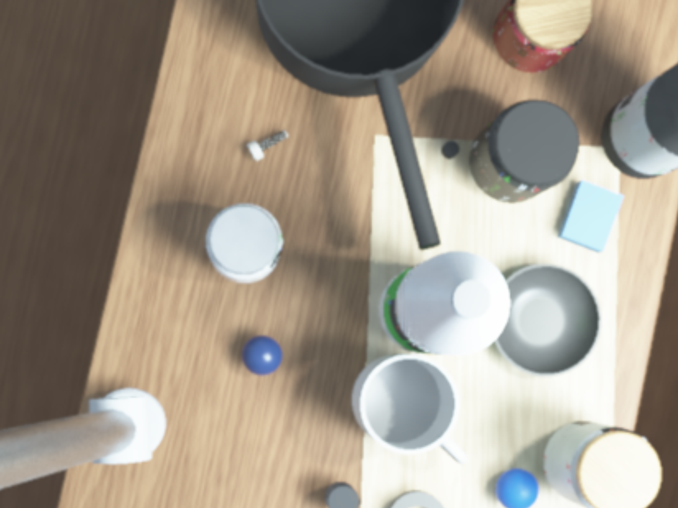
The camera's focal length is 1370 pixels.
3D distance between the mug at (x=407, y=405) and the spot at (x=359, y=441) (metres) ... 0.06
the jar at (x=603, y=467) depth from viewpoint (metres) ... 1.24
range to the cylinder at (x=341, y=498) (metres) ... 1.32
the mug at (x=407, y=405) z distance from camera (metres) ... 1.37
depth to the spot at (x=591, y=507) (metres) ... 1.25
